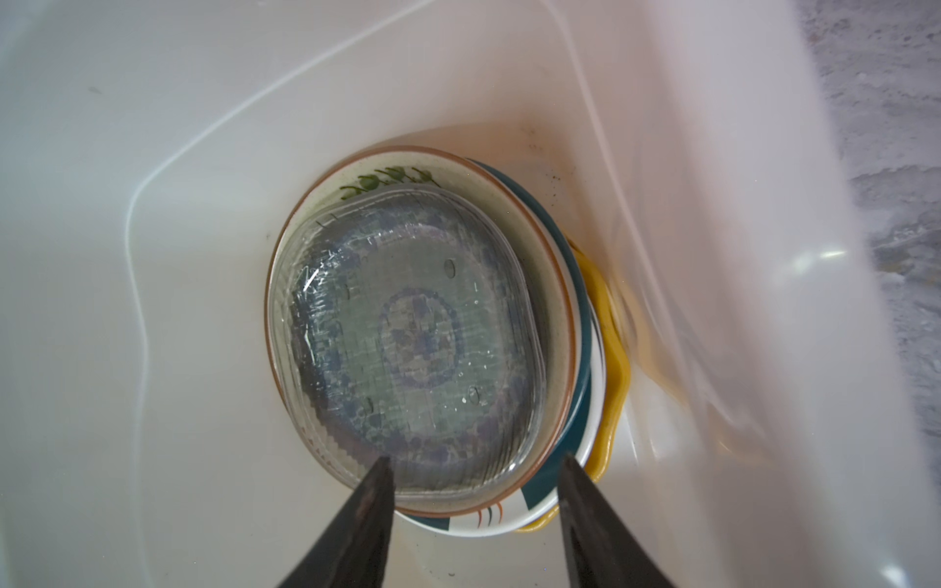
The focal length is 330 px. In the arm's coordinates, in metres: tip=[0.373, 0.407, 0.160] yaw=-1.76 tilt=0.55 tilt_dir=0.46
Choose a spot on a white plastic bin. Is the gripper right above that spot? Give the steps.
White plastic bin: pixel (178, 113)
Spot straight below the gripper: (521, 389)
Gap right in the picture ~ -0.106 m
Gap up in the picture ~ 0.106 m
Picture right, in the arm's axes = (cos(yaw), sin(yaw)) = (cos(-1.76), sin(-1.76)) = (-0.188, -0.982)
Picture up, in the arm's axes = (-sin(yaw), cos(yaw)) = (0.982, -0.188)
Move = gap right * picture right + gap up * picture up = -0.106 * (-0.188, -0.982) + 0.106 * (0.982, -0.188) = (0.124, 0.084) m
New position = tip + move = (0.373, 0.407) + (0.124, 0.084) = (0.497, 0.491) m
Distance to move = sqrt(0.124**2 + 0.084**2) = 0.150 m
Lined up (within 0.02 m)? 0.150 >= 0.02, so no
